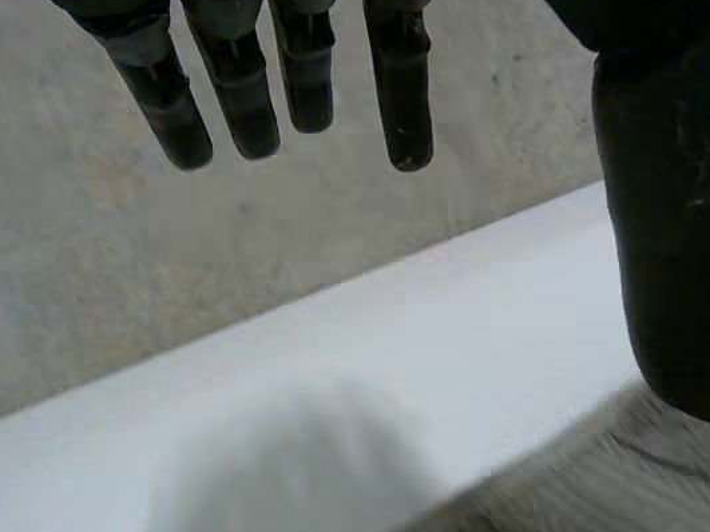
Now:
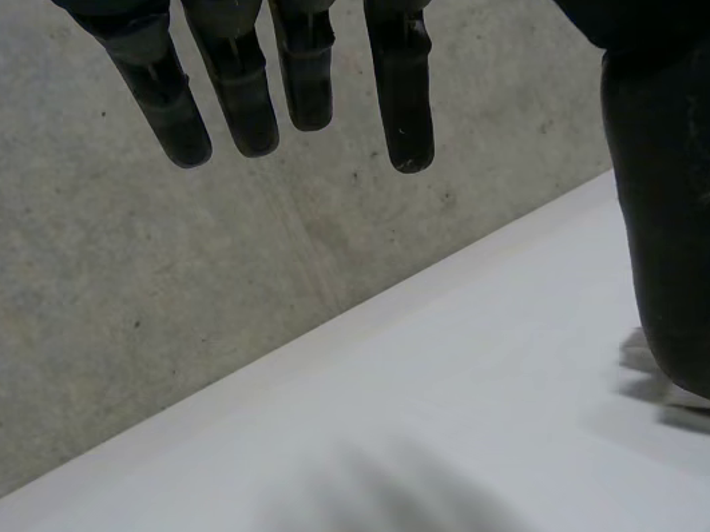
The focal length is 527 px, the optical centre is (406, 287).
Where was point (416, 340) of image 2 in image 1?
[597, 257]
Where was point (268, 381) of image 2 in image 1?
[396, 291]
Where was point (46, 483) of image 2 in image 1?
[128, 377]
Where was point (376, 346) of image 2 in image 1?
[539, 262]
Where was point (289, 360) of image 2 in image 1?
[414, 273]
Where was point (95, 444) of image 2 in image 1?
[182, 342]
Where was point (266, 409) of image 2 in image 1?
[413, 317]
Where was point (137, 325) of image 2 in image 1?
[242, 210]
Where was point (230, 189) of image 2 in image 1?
[363, 67]
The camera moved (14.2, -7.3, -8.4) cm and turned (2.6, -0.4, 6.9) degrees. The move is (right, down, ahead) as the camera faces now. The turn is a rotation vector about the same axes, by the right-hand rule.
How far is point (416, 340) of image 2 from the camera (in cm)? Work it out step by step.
Same point in image 1: (597, 257)
Lens distortion: small
With the camera's turn undone = (597, 257) rotated by (-2.6, 0.4, -6.9) degrees = (597, 258)
Shift in x = 597 - 416 = 181 px
Pixels from centre = 597 - 406 = 191 px
Depth = (focal length * move right - pixels from centre * move ahead) / shift = (527 * 14.2 - 191 * (-8.4)) / 181 = (7483.4 - (-1604.4)) / 181 = 9087.8 / 181 = 50.2 cm
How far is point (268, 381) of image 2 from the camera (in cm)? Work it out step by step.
Same point in image 1: (396, 291)
Lens distortion: small
With the camera's turn undone = (396, 291) rotated by (-2.6, 0.4, -6.9) degrees = (402, 316)
Shift in x = 402 - 268 = 134 px
Pixels from centre = 402 - 406 = -4 px
Depth = (focal length * move right - pixels from centre * move ahead) / shift = (527 * 14.2 - (-4) * (-8.4)) / 134 = (7483.4 - 33.6) / 134 = 7449.8 / 134 = 55.6 cm
